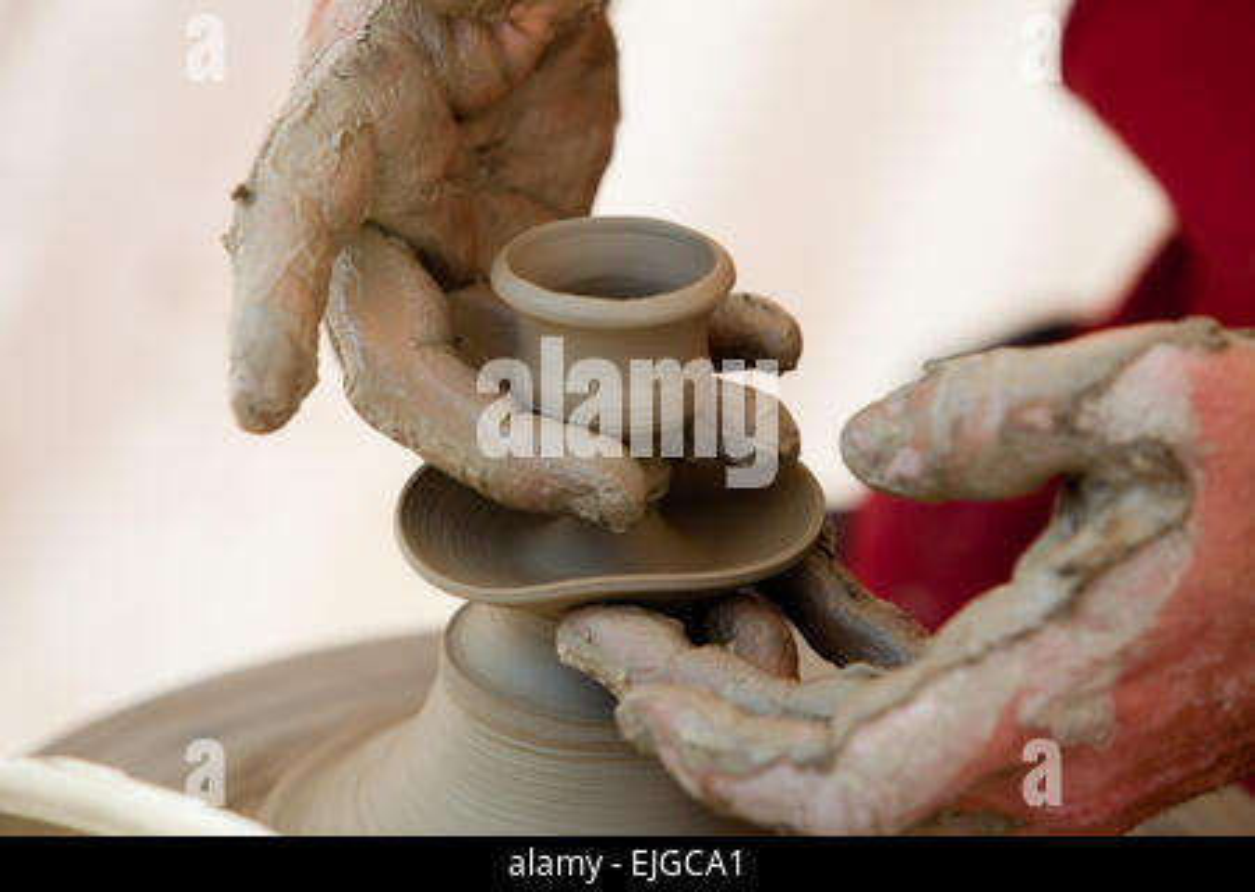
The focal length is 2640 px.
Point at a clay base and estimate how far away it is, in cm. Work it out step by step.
Position in the image: (495, 756)
Edge pixels: (283, 779), (751, 829)
Span in pixels = √((751 - 283)² + (829 - 779)²) = 471 px
Actual span ≈ 10.6 cm
Distance = focal length · actual span / span in pixels = 2640 · 10.6 / 471 = 59.4 cm
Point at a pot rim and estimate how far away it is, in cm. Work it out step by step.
Position in the image: (612, 308)
Edge pixels: (492, 282), (734, 280)
Span in pixels = √((734 - 492)² + (282 - 280)²) = 242 px
Actual span ≈ 5.1 cm
Distance = focal length · actual span / span in pixels = 2640 · 5.1 / 242 = 55.6 cm
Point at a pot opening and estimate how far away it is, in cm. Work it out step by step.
Position in the image: (614, 260)
Edge pixels: (511, 260), (718, 257)
Span in pixels = √((718 - 511)² + (260 - 257)²) = 207 px
Actual span ≈ 4.6 cm
Distance = focal length · actual span / span in pixels = 2640 · 4.6 / 207 = 58.7 cm
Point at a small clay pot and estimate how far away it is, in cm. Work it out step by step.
Position in the image: (614, 308)
Edge pixels: (497, 294), (709, 316)
Span in pixels = √((709 - 497)² + (316 - 294)²) = 213 px
Actual span ≈ 4.6 cm
Distance = focal length · actual span / span in pixels = 2640 · 4.6 / 213 = 57.0 cm
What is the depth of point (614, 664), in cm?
56.0
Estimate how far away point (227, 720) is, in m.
0.702
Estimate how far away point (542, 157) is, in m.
0.651
